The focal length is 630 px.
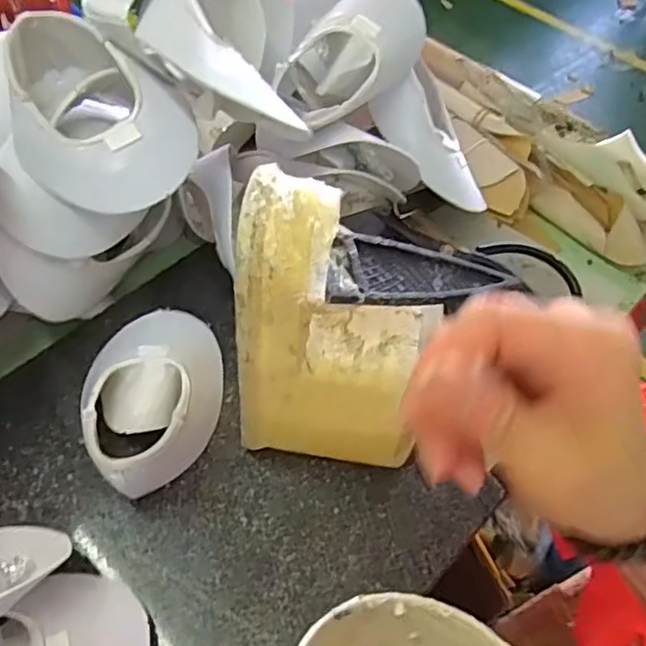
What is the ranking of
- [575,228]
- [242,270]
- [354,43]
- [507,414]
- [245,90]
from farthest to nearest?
[575,228] → [354,43] → [245,90] → [242,270] → [507,414]

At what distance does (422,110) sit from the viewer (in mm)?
537

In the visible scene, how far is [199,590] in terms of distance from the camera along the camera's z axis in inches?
15.90

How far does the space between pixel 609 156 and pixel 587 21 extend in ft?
7.257

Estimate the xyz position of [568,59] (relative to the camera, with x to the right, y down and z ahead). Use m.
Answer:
(0.896, -0.960, 2.293)

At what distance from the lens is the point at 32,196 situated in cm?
46.0

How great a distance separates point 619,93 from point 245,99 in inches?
81.41

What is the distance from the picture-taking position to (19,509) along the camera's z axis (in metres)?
0.431

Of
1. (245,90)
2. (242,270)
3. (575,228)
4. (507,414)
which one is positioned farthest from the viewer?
(575,228)

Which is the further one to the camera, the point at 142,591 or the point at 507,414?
the point at 142,591

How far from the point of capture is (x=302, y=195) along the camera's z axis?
0.325 m

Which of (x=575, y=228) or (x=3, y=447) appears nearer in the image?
(x=3, y=447)

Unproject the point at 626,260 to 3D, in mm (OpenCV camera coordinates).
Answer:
(286, -59, 592)

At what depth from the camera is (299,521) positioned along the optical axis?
433 millimetres

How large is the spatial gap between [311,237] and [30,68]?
0.956 ft

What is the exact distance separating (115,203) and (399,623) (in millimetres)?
364

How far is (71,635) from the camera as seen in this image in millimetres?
365

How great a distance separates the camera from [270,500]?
44.0 cm

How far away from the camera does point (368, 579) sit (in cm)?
41.2

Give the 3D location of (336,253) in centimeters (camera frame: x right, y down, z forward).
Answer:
(0.8, -4.0, 36.0)

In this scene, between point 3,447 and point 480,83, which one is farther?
point 480,83

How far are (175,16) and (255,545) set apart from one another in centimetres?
35.4

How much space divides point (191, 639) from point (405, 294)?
0.818ft
